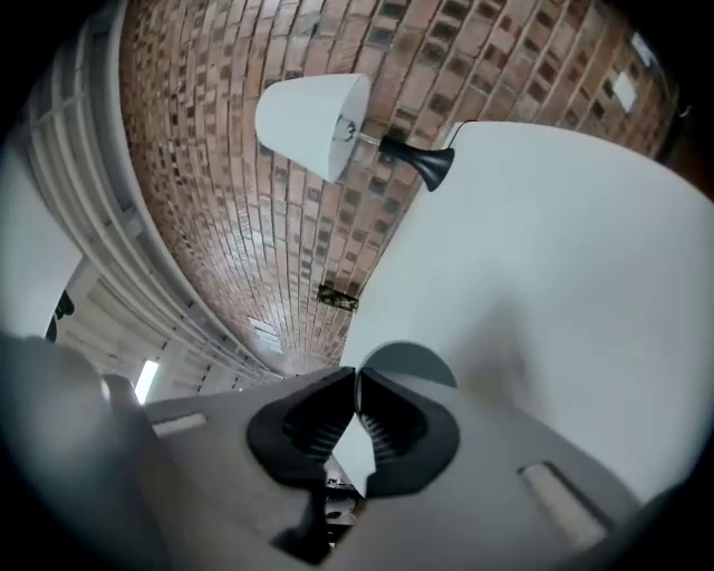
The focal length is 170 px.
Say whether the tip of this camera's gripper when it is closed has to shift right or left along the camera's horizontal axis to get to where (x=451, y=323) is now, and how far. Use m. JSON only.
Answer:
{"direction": "right", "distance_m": 0.097}

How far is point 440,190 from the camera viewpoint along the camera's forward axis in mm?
278

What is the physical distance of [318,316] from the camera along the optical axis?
109.9 cm

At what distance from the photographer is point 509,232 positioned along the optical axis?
0.109 metres

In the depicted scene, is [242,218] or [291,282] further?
[291,282]

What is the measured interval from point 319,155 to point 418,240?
0.772 feet

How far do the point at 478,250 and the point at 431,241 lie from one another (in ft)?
0.393

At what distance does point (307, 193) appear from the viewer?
48.9 centimetres

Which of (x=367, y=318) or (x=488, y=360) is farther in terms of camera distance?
(x=367, y=318)

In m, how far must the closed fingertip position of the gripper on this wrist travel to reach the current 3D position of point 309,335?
1.433

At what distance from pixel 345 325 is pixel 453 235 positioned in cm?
99.6

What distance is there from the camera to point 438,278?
201 mm

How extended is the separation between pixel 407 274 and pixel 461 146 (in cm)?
26.4

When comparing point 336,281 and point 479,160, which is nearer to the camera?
point 479,160

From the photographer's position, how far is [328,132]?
194mm

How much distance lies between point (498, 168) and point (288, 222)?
63.3cm

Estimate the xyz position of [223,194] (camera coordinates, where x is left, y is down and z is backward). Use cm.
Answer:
(55.6, -37.2, -52.9)

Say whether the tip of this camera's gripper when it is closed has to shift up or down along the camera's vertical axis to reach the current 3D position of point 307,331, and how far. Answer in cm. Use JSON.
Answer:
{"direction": "down", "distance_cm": 34.7}

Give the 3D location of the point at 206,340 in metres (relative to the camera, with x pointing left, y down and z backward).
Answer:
(2.393, 0.879, -2.032)

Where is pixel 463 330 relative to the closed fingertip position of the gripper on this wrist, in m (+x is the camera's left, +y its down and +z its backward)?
(-0.098, -0.013, -0.024)

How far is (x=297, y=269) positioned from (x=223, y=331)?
2918 mm

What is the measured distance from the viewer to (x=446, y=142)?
29.2cm

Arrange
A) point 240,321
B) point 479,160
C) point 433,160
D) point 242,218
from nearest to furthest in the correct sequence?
point 479,160 → point 433,160 → point 242,218 → point 240,321

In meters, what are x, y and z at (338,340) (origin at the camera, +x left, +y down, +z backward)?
(0.171, 0.464, -1.349)

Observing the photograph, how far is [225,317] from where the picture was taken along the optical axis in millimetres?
1797

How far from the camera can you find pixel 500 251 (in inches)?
4.53

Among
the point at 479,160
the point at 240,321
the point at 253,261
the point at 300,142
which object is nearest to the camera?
the point at 479,160
